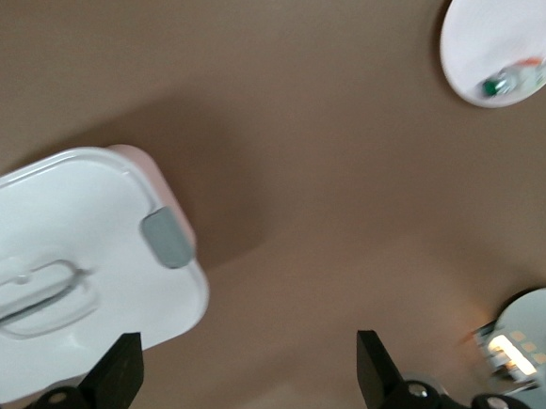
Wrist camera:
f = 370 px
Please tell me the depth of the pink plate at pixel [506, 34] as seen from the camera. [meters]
0.48

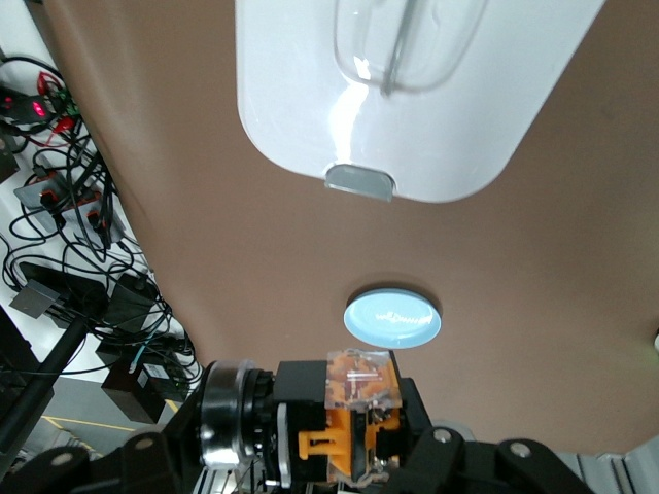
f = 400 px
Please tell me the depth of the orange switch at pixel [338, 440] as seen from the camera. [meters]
0.12

